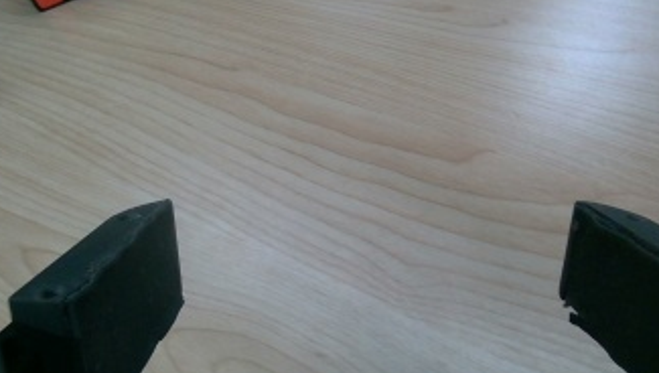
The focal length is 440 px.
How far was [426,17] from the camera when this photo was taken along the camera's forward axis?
25.3 cm

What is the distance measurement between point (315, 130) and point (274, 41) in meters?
0.073

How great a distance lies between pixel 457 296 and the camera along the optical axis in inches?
6.14

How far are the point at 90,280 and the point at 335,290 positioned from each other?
10.5 centimetres

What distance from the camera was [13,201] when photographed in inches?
7.63

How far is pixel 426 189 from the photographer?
0.183 metres

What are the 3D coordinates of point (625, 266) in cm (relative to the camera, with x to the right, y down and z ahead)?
(5.2, 1.4, 7.7)

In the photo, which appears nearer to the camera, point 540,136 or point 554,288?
point 554,288

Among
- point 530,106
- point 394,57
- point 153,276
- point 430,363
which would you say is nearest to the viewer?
point 153,276

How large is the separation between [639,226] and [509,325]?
0.266 feet

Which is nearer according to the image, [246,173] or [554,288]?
[554,288]

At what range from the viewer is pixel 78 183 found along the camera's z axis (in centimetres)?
19.7

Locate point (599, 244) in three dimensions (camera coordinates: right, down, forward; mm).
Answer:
(51, 11, 83)

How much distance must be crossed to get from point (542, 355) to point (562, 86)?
5.29 inches

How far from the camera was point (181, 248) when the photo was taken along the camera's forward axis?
175mm

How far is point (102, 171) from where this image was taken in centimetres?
20.1

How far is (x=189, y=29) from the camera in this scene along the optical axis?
26.0cm

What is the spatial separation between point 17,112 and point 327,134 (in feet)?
0.535

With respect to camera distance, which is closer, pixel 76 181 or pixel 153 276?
pixel 153 276

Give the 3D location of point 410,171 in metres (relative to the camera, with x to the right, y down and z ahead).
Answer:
(0.035, -0.006, 0.190)

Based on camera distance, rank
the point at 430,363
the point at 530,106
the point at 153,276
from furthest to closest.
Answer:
the point at 530,106 → the point at 430,363 → the point at 153,276

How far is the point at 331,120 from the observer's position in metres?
0.210

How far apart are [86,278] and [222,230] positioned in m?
0.114
